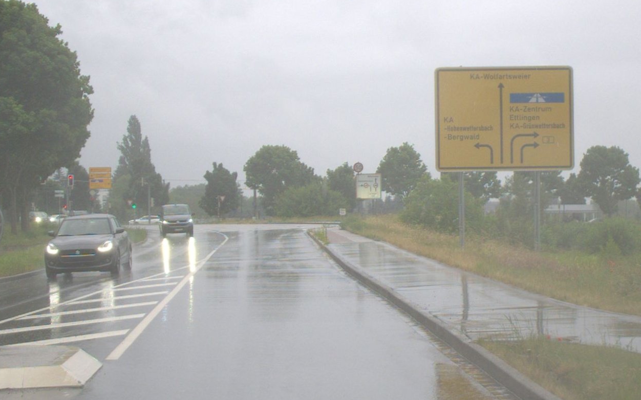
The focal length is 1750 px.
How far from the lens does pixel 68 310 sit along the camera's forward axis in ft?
91.6

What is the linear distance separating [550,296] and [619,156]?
20251mm

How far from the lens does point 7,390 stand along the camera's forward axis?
1456cm

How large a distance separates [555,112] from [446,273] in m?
5.08

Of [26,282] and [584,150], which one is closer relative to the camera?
[26,282]

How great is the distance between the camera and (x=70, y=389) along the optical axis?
1456cm

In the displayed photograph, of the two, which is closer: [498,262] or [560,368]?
[560,368]

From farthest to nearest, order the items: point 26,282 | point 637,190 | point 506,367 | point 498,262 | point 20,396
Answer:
point 637,190 → point 26,282 → point 498,262 → point 506,367 → point 20,396

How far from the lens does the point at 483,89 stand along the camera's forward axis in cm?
4587

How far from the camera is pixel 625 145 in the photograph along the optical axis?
4557 cm

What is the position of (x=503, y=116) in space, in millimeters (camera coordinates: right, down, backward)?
(4780, -2154, -45858)

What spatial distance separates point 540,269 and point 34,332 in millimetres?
12361

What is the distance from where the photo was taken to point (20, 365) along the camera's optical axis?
621 inches

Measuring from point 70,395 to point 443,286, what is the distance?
3194 cm

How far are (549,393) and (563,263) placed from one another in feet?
61.6

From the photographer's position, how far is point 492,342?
1764cm

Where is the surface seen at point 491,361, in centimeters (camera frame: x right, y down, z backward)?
(164, 154, -1679)

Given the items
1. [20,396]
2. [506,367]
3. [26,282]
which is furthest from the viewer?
[26,282]

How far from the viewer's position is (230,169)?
151 feet

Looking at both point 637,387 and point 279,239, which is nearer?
point 637,387

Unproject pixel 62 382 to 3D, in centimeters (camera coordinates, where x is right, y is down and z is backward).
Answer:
(-215, 151, -1462)

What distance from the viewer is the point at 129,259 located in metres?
42.3

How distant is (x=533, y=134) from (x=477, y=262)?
36.0 ft
